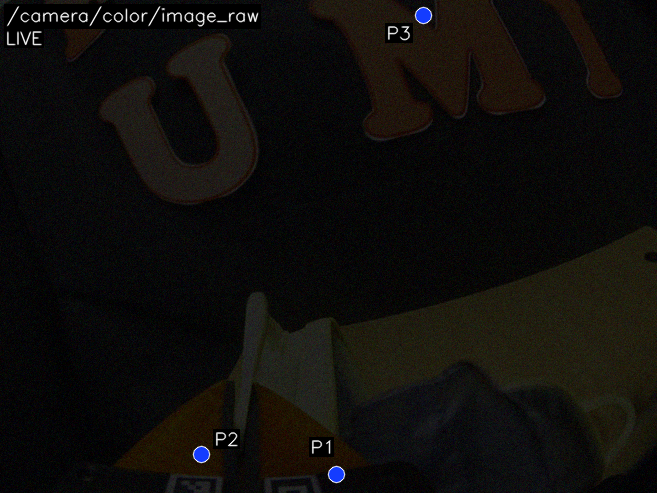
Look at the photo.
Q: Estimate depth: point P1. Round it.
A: ~7 cm
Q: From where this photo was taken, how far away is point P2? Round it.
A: ~8 cm
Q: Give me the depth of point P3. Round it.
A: ~30 cm
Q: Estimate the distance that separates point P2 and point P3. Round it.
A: ~48 cm
